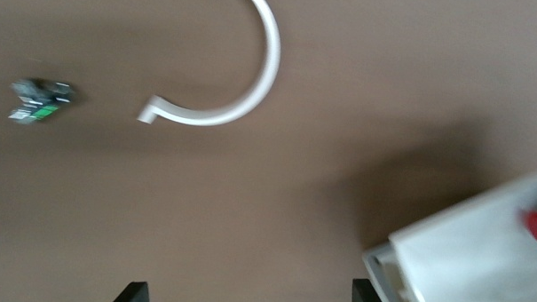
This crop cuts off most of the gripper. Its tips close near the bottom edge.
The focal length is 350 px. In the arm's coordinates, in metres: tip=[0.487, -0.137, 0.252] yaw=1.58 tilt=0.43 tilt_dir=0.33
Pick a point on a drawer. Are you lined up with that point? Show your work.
Drawer: at (471, 274)
Spot straight below the gripper: (231, 107)
Offset right in the image ~ 0.264 m
Offset up in the image ~ -0.186 m
Image right, in the arm's axes = (cos(yaw), sin(yaw)) = (cos(1.58), sin(1.58)) = (-0.009, 1.000)
Image up, in the arm's axes = (-sin(yaw), cos(yaw)) = (-1.000, -0.009)
Move = offset right * image right + offset up * image up = 0.264 * (-0.009, 1.000) + (-0.186) * (-1.000, -0.009) = (0.184, 0.266) m
Target = tip + move = (0.487, -0.137) + (0.184, 0.266) = (0.671, 0.129) m
Length of the move = sqrt(0.184**2 + 0.266**2) = 0.323 m
Lined up (within 0.02 m)? 0.323 >= 0.02, so no
